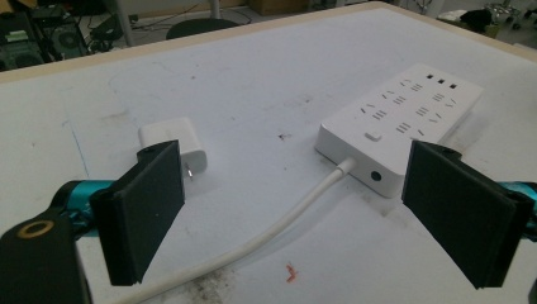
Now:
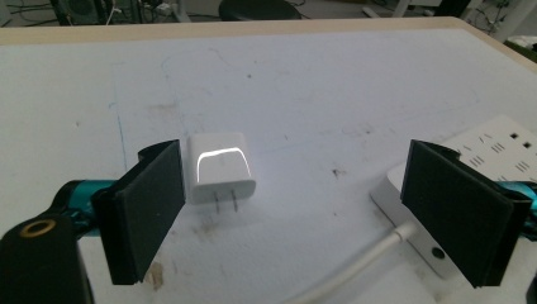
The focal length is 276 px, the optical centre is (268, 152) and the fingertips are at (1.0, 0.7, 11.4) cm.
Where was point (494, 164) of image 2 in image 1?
[414, 99]
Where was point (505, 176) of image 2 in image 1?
[425, 107]
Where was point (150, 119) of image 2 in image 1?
[103, 128]
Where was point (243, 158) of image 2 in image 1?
[190, 135]
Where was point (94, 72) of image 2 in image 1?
[44, 101]
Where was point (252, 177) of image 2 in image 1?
[201, 148]
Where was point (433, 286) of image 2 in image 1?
[379, 206]
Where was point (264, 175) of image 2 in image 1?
[215, 151]
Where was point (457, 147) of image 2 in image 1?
[382, 92]
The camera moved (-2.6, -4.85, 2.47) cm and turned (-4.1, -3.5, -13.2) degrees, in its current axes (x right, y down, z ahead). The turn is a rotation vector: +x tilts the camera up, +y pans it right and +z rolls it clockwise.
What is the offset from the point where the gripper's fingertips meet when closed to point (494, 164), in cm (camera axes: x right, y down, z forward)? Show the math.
Same point in image 1: (414, 99)
Lens distortion: small
Without the rotation = (414, 99) rotated by (4.1, 3.5, 13.2) degrees = (449, 115)
Parallax in y = 115 - 164 = -49 px
Pixels from centre = 115 - 152 = -37 px
Depth = (focal length * move down - pixels from centre * move ahead) / parallax = (276 * (-4.85) - (-37) * 2.47) / (-49) = (-1338.6 - (-91.39)) / (-49) = -1247.21 / (-49) = 25.5 cm
Right of the camera ~ 21.1 cm
Down from the camera ~ 1.1 cm
From the fingertips = (right, down, depth) - fingertips = (21.1, 1.1, 25.5) - (1.0, 0.7, 11.4) = (20.1, 0.4, 14.1) cm
Would closing now pinch that exact spot? no
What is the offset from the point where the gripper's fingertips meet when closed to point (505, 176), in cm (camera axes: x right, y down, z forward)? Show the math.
Same point in image 1: (425, 107)
Lens distortion: small
Without the rotation = (425, 107) rotated by (4.1, 3.5, 13.2) degrees = (459, 126)
Parallax in y = 126 - 176 = -50 px
Pixels from centre = 126 - 152 = -26 px
Depth = (focal length * move down - pixels from centre * move ahead) / parallax = (276 * (-4.85) - (-26) * 2.47) / (-50) = (-1338.6 - (-64.22)) / (-50) = -1274.38 / (-50) = 25.5 cm
Right of the camera ~ 22.2 cm
Down from the camera ~ 2.3 cm
From the fingertips = (right, down, depth) - fingertips = (22.2, 2.3, 25.5) - (1.0, 0.7, 11.4) = (21.2, 1.6, 14.1) cm
Would closing now pinch that exact spot? no
